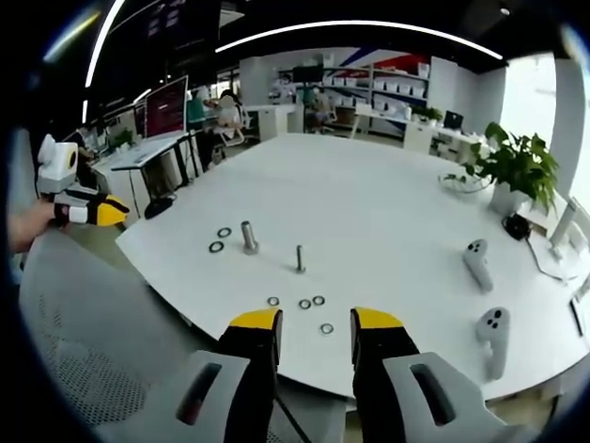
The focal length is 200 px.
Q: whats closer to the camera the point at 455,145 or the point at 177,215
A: the point at 177,215
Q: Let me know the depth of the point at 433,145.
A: roughly 10.8 feet
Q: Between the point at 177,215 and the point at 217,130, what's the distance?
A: roughly 7.7 feet
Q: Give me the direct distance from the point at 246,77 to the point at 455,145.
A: roughly 20.0 feet
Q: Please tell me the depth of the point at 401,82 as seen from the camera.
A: roughly 11.5 feet
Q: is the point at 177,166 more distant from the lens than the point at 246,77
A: nope
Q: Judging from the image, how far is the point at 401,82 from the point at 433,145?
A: roughly 6.1 feet
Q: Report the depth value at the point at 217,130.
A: roughly 7.8 feet
